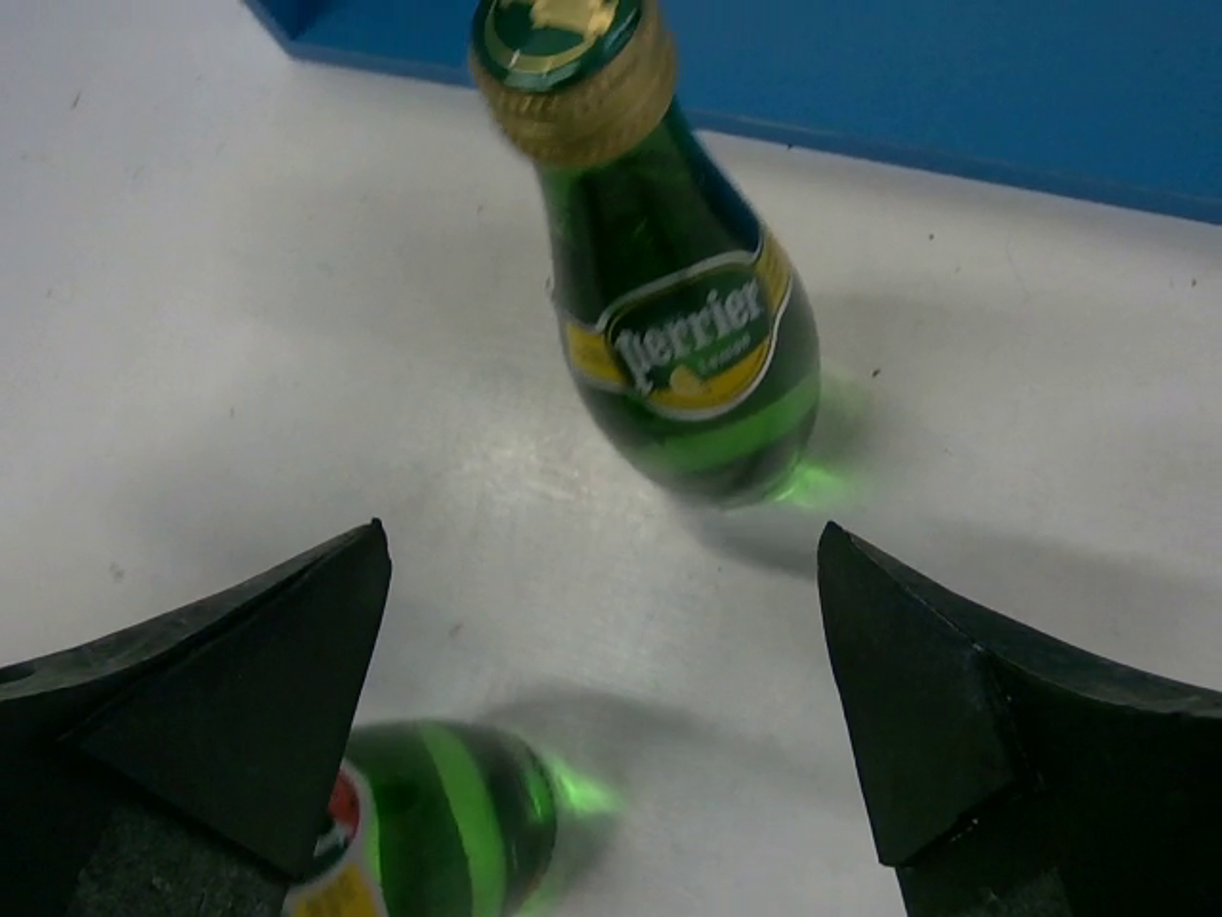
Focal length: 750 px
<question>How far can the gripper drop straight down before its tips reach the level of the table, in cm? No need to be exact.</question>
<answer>12</answer>
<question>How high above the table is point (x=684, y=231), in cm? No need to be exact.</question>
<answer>14</answer>
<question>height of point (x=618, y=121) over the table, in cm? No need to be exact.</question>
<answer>18</answer>
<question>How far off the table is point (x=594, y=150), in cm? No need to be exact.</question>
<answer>17</answer>
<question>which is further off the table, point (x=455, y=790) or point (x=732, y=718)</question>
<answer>point (x=455, y=790)</answer>
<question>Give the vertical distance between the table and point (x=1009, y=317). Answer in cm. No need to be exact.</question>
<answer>0</answer>
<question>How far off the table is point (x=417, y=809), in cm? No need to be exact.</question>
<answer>8</answer>
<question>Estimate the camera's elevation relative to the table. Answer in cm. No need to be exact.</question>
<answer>26</answer>
